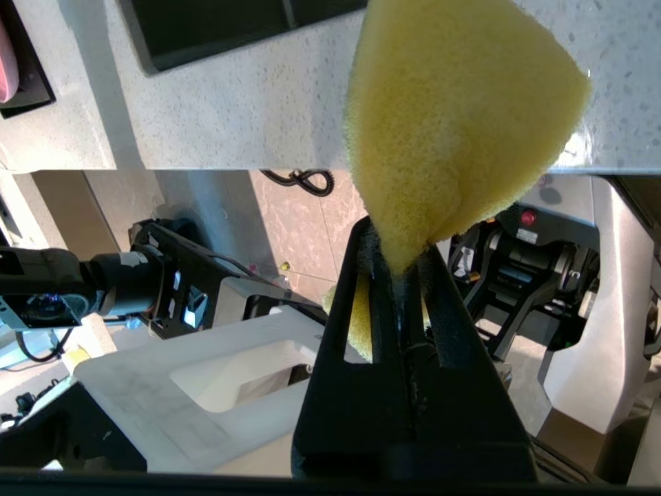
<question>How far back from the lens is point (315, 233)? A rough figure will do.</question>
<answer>The depth is 181 cm.</answer>
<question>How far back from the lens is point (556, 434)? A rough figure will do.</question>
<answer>The depth is 111 cm.</answer>
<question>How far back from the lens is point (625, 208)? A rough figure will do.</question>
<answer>The depth is 77 cm.</answer>
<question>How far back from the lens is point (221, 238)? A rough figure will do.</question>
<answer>The depth is 233 cm.</answer>
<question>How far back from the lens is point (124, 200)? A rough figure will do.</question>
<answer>The depth is 301 cm.</answer>
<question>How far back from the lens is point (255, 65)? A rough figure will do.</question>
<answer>The depth is 35 cm.</answer>
